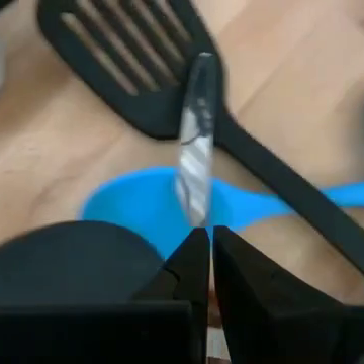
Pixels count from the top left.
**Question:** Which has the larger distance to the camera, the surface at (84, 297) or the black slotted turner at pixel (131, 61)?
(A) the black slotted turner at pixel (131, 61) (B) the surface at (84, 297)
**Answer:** A

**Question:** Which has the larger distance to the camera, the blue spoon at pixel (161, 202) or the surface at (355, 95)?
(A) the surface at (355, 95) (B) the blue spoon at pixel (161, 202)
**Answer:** A

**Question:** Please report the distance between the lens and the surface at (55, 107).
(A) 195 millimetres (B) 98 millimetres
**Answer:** A

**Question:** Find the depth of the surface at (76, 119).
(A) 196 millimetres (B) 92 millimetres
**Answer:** A

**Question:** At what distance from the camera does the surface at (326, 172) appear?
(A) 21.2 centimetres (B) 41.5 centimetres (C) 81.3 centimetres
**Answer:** A

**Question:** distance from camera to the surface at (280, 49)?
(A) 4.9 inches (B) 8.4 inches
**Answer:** B

